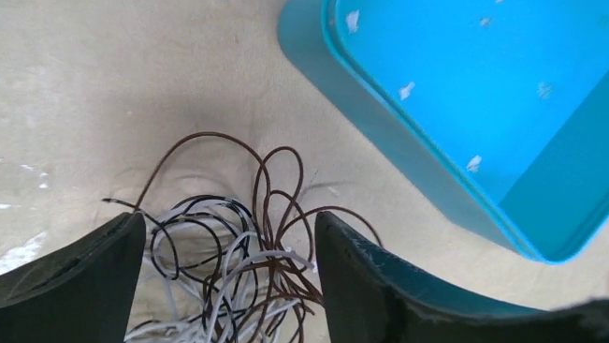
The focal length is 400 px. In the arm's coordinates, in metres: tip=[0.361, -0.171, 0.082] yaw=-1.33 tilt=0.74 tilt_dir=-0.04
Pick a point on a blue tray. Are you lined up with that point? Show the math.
Blue tray: at (459, 26)
Going straight down, the gripper lands at: (204, 187)
Gap right in the image ≈ 0.142 m
Gap up in the image ≈ 0.087 m
Image right, in the arm's axes = (cos(yaw), sin(yaw)) = (cos(-1.33), sin(-1.33)) = (0.238, -0.971)
Image up, in the arm's axes = (-sin(yaw), cos(yaw)) = (0.971, 0.238)
Move = gap right · image right + gap up · image up = 0.142 · (0.238, -0.971) + 0.087 · (0.971, 0.238) = (0.118, -0.117) m
Goal = tip + move = (0.361, -0.171) + (0.118, -0.117) = (0.479, -0.288) m
Length of the move = √(0.118² + (-0.117)²) = 0.166 m
Lined up (within 0.02 m)? 0.166 ≥ 0.02, so no
